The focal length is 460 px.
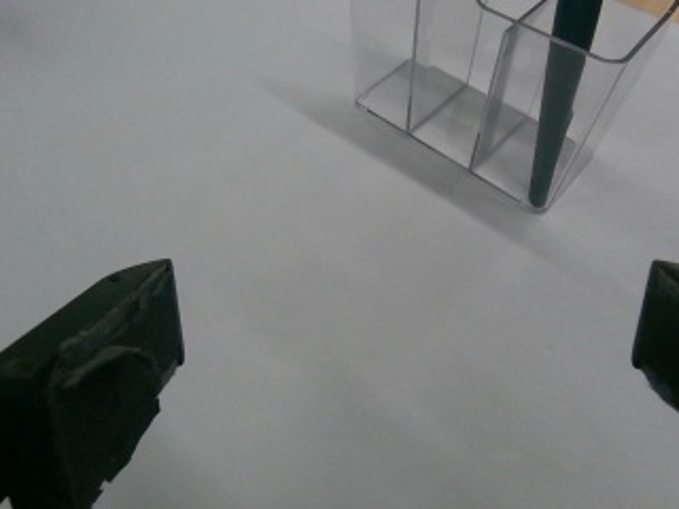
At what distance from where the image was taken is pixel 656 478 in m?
0.159

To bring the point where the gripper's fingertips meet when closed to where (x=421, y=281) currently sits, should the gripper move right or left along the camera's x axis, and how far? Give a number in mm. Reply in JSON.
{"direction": "right", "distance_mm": 23}

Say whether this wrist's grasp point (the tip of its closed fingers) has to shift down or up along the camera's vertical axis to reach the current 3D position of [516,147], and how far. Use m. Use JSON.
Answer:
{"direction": "up", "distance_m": 0.054}

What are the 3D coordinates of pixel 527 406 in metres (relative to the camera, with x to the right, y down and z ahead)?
(0.073, 0.059, 0.176)

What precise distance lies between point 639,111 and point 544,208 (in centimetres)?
10.1

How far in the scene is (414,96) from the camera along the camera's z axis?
227 millimetres

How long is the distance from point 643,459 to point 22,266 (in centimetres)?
27.8

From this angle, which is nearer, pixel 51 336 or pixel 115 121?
pixel 51 336

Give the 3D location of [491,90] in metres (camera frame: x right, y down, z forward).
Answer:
(0.064, -0.069, 0.189)

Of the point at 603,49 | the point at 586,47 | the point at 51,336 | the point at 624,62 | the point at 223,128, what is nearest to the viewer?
the point at 51,336

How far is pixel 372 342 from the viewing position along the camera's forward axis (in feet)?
0.635

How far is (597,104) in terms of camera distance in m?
0.162

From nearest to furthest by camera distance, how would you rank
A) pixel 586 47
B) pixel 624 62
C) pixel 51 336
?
pixel 51 336 < pixel 624 62 < pixel 586 47

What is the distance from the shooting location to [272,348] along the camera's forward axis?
0.640 ft

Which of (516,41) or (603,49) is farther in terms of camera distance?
(603,49)

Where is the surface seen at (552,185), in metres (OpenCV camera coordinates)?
(0.096, -0.031, 0.203)

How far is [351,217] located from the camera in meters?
0.228

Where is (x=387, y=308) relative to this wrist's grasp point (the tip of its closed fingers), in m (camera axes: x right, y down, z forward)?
(0.007, 0.017, 0.090)

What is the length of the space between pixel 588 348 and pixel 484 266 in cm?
5.5

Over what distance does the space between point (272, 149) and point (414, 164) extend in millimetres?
78

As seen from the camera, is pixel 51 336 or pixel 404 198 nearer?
pixel 51 336

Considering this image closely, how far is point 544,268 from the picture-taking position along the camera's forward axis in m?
0.206

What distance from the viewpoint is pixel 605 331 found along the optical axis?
0.620 feet

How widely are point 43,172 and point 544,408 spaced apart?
0.273 meters

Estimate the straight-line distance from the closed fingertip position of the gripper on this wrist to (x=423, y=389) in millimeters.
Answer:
87

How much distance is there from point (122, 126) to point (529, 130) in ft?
0.729

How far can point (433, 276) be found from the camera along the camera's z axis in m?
0.208
